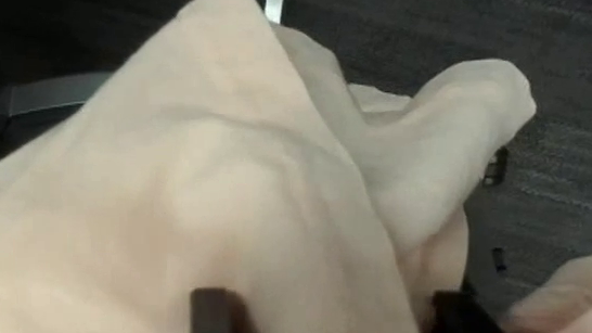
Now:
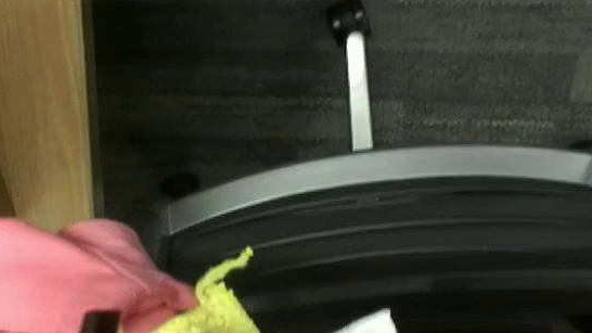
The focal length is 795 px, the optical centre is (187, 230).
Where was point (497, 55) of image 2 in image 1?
[418, 35]
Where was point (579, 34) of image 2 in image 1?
[502, 32]
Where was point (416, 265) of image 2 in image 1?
hidden
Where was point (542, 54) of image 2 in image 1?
[463, 45]
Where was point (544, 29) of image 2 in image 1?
[470, 20]
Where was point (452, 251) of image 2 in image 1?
hidden
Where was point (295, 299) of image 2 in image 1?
hidden
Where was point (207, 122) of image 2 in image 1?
[121, 37]
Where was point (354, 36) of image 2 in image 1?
out of view
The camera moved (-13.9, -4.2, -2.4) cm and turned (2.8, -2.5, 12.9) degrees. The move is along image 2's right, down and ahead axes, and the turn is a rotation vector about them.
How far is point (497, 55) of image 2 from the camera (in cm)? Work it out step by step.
Match in image 1: (418, 35)
Lens distortion: small
With the camera's turn undone = (418, 35) rotated by (-2.8, 2.5, -12.9) degrees = (407, 23)
Shift in x = 407 − 497 = -90 px
Pixels from centre = 407 − 187 = 220 px
Depth = (focal length × move right − pixels from centre × move ahead) ÷ shift = (795 × (-13.9) − 220 × (-2.4)) ÷ (-90) = (-11050.5 − (-528)) ÷ (-90) = -10522.5 ÷ (-90) = 116.9 cm
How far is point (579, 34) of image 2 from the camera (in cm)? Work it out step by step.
Match in image 1: (502, 32)
Lens distortion: small
With the camera's turn undone = (502, 32) rotated by (-2.8, 2.5, -12.9) degrees = (490, 0)
Shift in x = 490 − 579 = -89 px
Pixels from centre = 490 − 187 = 303 px
Depth = (focal length × move right − pixels from centre × move ahead) ÷ shift = (795 × (-13.9) − 303 × (-2.4)) ÷ (-89) = (-11050.5 − (-727.2)) ÷ (-89) = -10323.3 ÷ (-89) = 116.0 cm
